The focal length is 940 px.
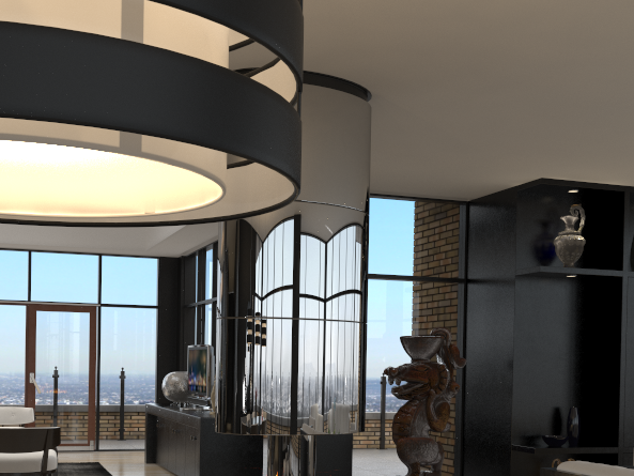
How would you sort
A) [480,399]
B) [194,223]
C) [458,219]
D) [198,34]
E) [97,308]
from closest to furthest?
[198,34] → [194,223] → [480,399] → [458,219] → [97,308]

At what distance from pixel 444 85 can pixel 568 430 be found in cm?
366

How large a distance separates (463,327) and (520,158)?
2063mm

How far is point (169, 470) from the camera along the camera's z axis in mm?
10363

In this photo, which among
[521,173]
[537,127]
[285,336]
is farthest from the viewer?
[521,173]

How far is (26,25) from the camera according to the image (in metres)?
0.67

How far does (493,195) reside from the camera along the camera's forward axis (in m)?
8.17

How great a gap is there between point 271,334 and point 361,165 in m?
1.07

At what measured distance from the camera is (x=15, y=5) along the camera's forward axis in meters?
0.74

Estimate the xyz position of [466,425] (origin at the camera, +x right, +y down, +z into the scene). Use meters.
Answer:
(1.33, 1.65, 8.25)

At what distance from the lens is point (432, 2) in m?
4.04

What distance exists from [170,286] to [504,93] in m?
8.72

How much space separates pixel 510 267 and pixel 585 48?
11.3 ft

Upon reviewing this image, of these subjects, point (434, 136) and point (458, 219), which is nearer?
point (434, 136)

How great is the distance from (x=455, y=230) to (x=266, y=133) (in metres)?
7.87

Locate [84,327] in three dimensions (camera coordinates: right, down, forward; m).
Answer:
(-3.18, 1.22, 12.87)

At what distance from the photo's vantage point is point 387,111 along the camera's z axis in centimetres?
569

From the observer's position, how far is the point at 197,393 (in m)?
10.2

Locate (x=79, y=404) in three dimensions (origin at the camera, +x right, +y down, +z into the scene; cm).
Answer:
(-326, 227, 1271)

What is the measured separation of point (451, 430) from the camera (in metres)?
8.33

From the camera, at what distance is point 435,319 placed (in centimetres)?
840

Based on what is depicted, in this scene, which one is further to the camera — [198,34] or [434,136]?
[434,136]
